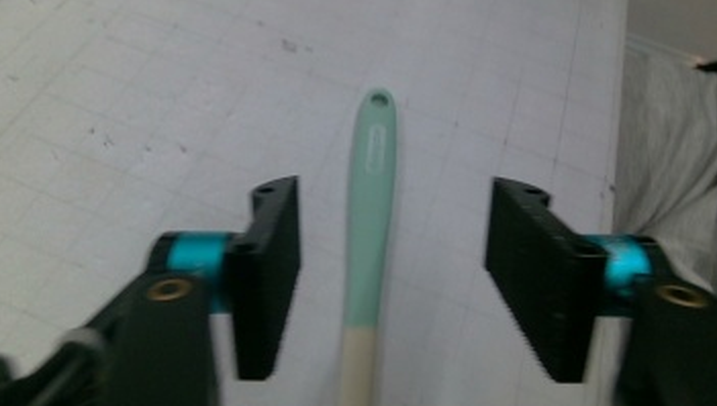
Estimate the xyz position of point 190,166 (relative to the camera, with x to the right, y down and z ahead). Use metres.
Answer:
(-0.069, -0.015, 0.182)

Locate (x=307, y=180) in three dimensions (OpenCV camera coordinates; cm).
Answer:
(-2.1, -0.9, 18.5)

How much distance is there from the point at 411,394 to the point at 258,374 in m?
0.09

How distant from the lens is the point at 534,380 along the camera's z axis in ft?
0.53

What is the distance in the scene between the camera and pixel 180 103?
7.67 inches

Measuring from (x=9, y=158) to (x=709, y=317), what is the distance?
0.22 m

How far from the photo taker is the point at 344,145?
0.639ft

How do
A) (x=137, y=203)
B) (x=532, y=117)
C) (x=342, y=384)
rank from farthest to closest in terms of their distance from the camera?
(x=532, y=117) > (x=137, y=203) > (x=342, y=384)

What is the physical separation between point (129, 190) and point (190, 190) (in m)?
0.02

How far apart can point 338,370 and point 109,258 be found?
93 millimetres

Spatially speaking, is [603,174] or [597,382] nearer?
[597,382]

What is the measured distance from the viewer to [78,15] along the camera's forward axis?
21.1 centimetres

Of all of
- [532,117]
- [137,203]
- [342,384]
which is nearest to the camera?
[342,384]

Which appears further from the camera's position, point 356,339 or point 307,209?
point 307,209

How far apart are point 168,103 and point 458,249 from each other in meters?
0.14

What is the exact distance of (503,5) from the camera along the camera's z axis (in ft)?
0.82

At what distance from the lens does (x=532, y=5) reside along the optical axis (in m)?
0.25

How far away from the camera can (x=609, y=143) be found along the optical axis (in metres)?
0.21

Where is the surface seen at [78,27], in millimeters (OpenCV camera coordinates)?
(-135, -84, 207)

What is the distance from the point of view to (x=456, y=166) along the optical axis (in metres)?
0.20

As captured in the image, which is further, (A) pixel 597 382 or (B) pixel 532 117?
(B) pixel 532 117

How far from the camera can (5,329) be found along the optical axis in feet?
0.48

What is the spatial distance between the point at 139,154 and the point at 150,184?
0.052 feet
